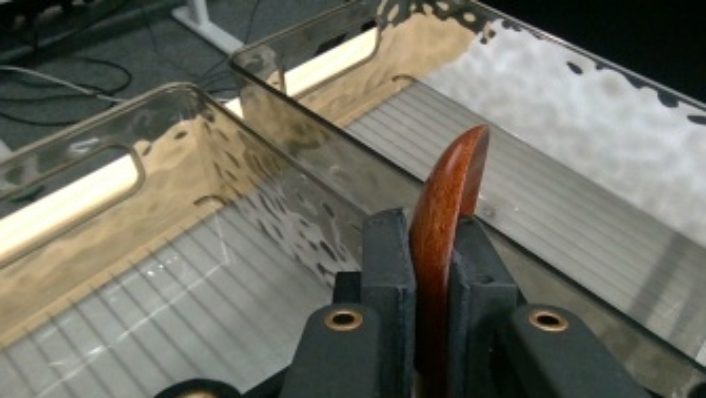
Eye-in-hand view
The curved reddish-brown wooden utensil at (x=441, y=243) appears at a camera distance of 0.09 meters.
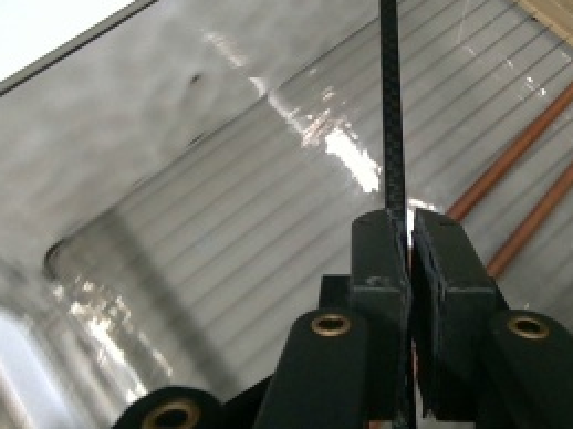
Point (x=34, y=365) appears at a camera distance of 0.20 meters.
